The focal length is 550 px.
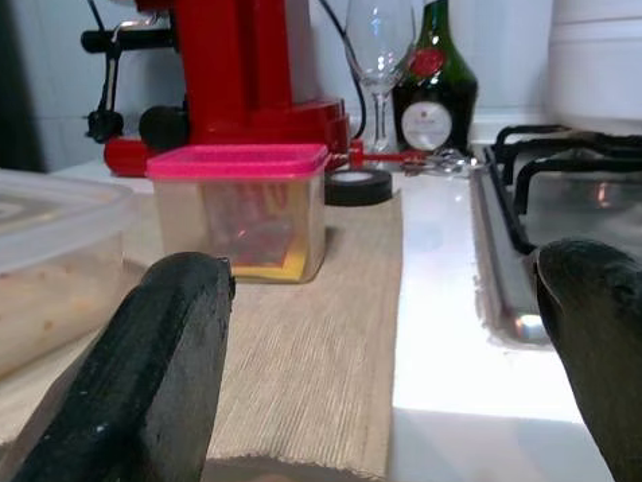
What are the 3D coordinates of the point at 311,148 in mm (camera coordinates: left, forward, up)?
(6, 332, 56)

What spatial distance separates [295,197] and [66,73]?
2.297 feet

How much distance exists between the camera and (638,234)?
0.306 meters

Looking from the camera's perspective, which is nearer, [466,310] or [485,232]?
[466,310]

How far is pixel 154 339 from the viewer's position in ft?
0.223

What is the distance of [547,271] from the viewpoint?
0.317 feet

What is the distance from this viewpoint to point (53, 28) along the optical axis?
83.1 centimetres

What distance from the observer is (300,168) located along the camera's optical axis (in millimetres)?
296

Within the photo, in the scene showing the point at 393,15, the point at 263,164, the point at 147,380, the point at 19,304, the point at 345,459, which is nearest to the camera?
the point at 147,380

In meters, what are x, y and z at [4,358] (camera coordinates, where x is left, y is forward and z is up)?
(0.130, 0.231, -0.048)

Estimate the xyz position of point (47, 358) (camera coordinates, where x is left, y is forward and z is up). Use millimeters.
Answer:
(118, 242, -51)

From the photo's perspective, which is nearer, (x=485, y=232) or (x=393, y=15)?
(x=485, y=232)

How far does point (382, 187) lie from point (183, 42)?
0.882 feet

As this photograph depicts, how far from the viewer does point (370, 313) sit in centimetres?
26.1

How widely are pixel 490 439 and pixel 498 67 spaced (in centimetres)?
55.9

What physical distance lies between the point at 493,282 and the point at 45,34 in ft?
2.704

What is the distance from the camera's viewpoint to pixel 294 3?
595 mm

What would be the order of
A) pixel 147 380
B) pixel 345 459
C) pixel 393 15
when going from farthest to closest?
pixel 393 15 > pixel 345 459 > pixel 147 380

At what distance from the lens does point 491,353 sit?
0.733 ft

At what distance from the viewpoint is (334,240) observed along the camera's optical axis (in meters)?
0.374

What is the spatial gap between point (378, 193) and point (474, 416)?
287mm

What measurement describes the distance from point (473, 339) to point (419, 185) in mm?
306

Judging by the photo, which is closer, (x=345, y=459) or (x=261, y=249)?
(x=345, y=459)
